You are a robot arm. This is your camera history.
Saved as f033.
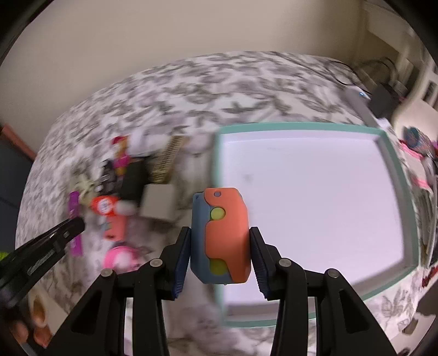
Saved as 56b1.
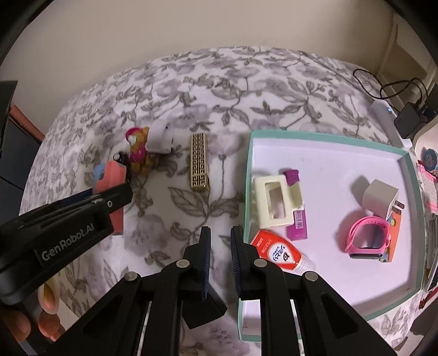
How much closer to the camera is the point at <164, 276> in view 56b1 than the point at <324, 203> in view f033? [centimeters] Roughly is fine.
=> 11
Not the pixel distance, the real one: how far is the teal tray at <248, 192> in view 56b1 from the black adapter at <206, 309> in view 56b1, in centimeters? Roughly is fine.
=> 13
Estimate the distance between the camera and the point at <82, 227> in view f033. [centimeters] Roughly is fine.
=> 14
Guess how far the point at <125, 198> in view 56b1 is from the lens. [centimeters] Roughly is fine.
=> 13
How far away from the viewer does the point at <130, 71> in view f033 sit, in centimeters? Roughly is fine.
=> 41
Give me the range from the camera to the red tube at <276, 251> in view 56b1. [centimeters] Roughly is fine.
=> 14
